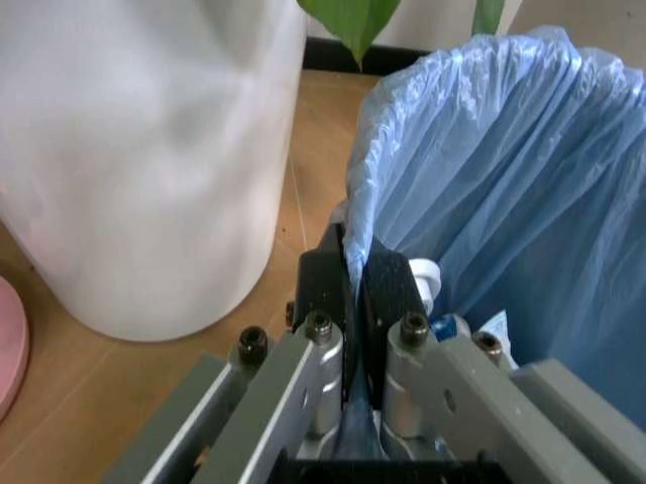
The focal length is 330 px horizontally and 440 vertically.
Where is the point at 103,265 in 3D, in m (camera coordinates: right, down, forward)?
(-0.221, 0.017, 0.327)

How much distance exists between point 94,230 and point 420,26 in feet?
2.662

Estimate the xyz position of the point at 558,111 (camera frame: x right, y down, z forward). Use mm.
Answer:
(129, -54, 174)

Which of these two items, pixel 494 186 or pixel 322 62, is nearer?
pixel 494 186

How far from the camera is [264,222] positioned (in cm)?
42.8

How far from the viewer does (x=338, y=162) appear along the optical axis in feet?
2.248

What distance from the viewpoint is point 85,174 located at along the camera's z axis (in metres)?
0.255

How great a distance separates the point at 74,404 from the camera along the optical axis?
15.15 inches

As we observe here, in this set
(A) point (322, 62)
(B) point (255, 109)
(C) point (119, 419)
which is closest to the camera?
(B) point (255, 109)

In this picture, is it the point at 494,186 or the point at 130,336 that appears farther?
the point at 130,336

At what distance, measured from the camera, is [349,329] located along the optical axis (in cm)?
9.6

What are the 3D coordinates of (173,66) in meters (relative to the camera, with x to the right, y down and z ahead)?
(-0.100, -0.090, 0.218)

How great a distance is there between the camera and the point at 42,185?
0.263 m

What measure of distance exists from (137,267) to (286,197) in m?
0.315

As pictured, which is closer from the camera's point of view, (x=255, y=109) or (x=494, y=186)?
(x=494, y=186)

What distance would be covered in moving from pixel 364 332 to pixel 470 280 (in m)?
0.187

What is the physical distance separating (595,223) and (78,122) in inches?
13.54

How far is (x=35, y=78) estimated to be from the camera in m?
0.205

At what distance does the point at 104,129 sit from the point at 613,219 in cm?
33.5

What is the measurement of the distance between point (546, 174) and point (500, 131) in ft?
0.154

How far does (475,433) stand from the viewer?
6.8 centimetres

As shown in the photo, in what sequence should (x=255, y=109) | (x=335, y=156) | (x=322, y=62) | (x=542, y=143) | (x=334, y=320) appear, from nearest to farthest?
(x=334, y=320) → (x=542, y=143) → (x=255, y=109) → (x=335, y=156) → (x=322, y=62)

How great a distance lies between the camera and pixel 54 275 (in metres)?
0.364
